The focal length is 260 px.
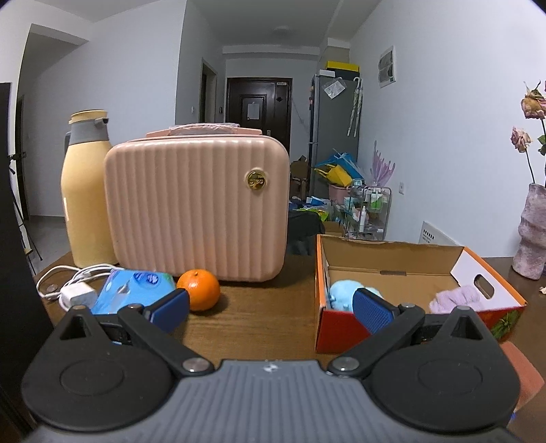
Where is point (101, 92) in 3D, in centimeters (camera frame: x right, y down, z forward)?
(-193.8, -148.1, 214.7)

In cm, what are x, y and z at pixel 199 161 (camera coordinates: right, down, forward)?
(-10.4, -8.4, 34.4)

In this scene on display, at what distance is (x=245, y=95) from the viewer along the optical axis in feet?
13.882

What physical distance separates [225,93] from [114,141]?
8.286 feet

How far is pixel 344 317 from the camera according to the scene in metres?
0.250

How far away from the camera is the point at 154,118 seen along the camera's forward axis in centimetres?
228.2

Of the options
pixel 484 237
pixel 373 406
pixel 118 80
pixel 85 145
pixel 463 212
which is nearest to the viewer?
pixel 373 406

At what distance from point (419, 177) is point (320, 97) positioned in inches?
65.83

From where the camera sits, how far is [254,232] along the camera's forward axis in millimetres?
378

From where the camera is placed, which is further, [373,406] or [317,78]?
[317,78]

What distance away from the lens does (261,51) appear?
12.213 ft

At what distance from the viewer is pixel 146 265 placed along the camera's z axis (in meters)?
0.394

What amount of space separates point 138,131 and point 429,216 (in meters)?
2.716

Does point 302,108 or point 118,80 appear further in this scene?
point 302,108

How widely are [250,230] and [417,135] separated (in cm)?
159.1

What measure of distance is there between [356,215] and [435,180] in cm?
86.4

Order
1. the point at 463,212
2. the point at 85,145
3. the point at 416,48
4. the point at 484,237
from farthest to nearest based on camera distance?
1. the point at 416,48
2. the point at 463,212
3. the point at 484,237
4. the point at 85,145

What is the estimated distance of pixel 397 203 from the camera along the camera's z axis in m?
1.786

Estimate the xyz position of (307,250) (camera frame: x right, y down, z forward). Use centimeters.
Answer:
(16.4, 13.7, 119.0)

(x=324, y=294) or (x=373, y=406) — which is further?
(x=324, y=294)

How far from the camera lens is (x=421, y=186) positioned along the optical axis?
4.724ft

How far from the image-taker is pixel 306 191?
352.5 centimetres
